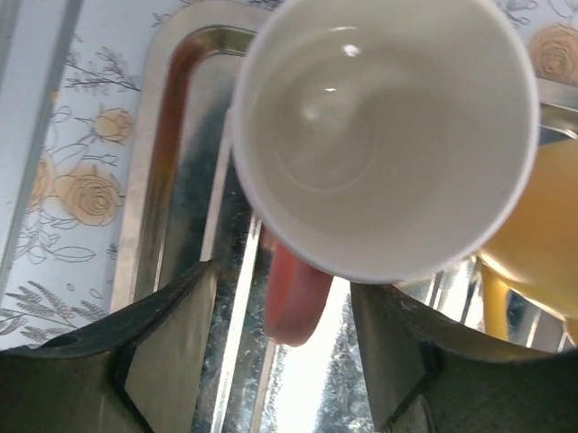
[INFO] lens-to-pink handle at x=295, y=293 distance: 12.1 cm.
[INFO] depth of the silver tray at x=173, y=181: 19.8 cm.
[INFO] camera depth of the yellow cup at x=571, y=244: 12.5 cm.
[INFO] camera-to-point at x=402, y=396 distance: 8.2 cm.
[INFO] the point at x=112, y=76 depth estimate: 18.9 cm.
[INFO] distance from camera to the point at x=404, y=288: 21.8 cm.
